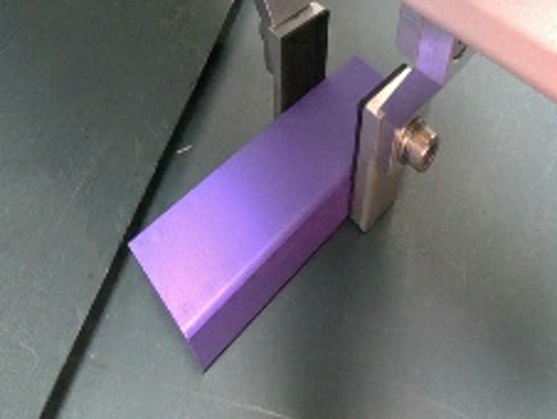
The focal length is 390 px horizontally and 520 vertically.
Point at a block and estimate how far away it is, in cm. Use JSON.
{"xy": [223, 252], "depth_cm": 13.2}
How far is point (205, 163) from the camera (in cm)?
15.5
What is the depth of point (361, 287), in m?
0.130
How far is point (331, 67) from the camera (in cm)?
18.2
